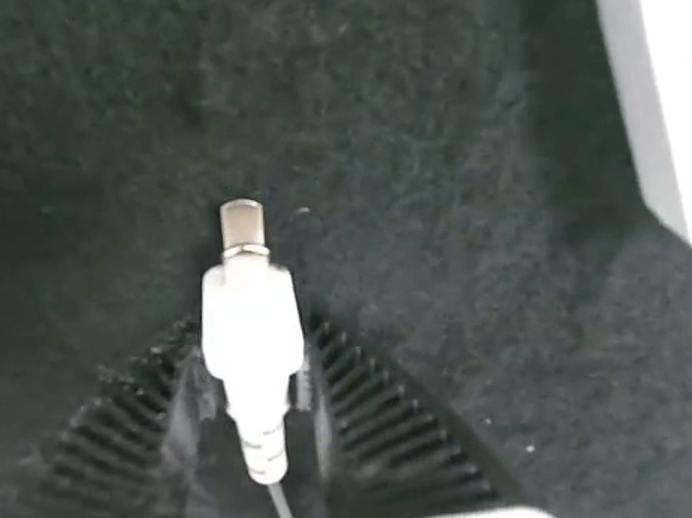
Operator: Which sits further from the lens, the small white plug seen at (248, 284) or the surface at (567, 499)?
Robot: The surface at (567, 499)
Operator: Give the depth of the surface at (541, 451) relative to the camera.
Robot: Approximately 136 mm
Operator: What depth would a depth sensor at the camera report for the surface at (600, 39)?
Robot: Approximately 97 mm
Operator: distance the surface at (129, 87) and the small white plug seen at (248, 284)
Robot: Approximately 34 mm
